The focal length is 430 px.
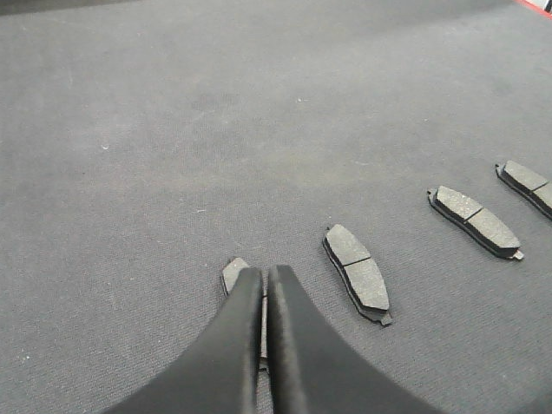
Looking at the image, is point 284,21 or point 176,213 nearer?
point 176,213

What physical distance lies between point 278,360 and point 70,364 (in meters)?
0.318

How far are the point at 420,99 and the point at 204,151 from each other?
0.335m

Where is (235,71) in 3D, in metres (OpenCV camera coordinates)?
(-0.063, -0.212, 0.665)

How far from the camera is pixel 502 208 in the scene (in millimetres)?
499

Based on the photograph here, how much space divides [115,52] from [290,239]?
1.510 ft

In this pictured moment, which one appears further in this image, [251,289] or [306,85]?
[306,85]

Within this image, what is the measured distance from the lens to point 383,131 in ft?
1.913

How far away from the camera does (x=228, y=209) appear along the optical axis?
0.471m

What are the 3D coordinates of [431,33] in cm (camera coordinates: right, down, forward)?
(28.7, -32.1, 79.4)

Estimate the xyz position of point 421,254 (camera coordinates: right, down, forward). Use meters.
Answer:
(0.148, 0.049, 0.447)

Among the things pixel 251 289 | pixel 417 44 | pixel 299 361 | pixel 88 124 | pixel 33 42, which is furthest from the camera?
pixel 417 44

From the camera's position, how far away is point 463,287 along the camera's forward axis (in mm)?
424

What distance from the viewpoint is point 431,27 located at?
0.812 meters

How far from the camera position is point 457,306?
0.410 meters

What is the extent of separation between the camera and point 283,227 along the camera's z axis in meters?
0.458

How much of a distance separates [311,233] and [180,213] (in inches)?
5.63

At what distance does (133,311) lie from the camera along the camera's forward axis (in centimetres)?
38.5

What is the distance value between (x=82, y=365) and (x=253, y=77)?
1.526ft

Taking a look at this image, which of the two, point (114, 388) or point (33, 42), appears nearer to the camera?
point (114, 388)

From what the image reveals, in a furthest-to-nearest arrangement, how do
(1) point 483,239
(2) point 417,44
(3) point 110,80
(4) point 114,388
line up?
(2) point 417,44 > (3) point 110,80 > (1) point 483,239 > (4) point 114,388

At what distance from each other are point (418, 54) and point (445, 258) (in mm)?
434

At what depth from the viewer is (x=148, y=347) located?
0.365 meters
